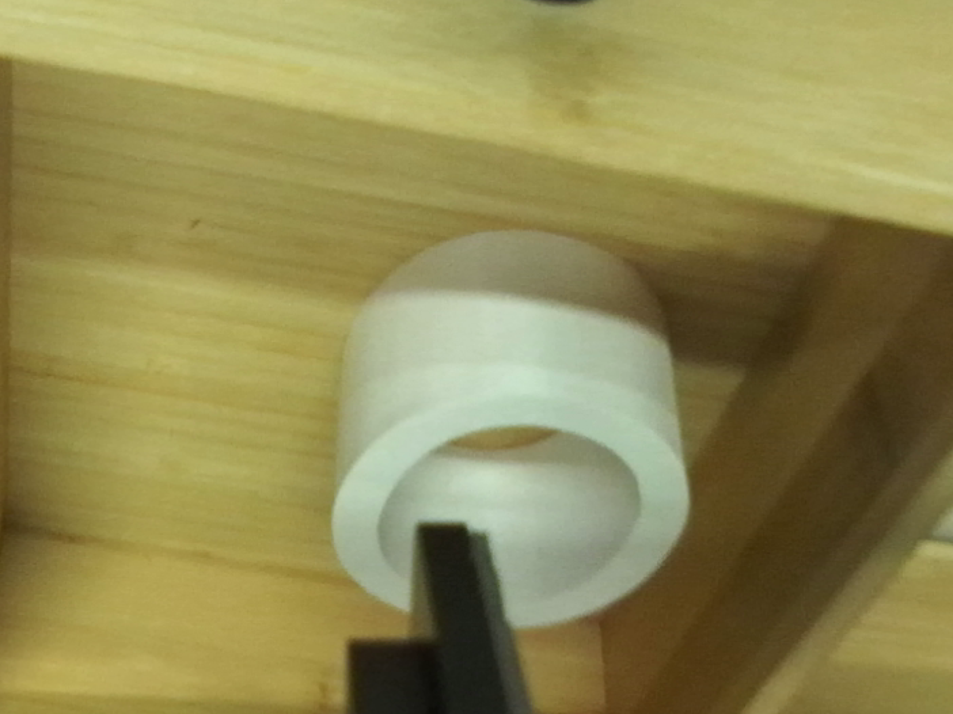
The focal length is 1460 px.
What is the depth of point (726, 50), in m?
0.169
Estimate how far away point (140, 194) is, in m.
0.257
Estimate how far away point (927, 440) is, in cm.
21.1
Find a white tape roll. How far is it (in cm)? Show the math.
Pixel: (505, 310)
Opposite edges: (338, 416), (681, 439)
Apparent span = sqrt((681 - 338)^2 + (439 - 416)^2) = 344 px
Actual span ≈ 5.8 cm
Distance from the camera = focal length * actual span / apparent span = 1460 * 5.8 / 344 = 24.6 cm
